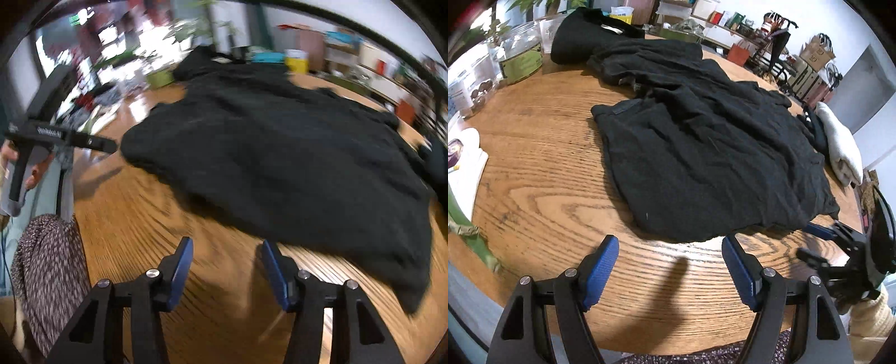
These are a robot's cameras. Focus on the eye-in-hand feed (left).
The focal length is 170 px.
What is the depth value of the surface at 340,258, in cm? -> 10.5 centimetres
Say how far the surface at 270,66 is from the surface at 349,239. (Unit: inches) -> 16.0 inches
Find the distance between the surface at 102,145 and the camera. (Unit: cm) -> 15.0 centimetres
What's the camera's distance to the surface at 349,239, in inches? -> 4.0 inches
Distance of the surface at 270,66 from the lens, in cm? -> 32.0 centimetres
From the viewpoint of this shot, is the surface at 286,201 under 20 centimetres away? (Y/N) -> Y
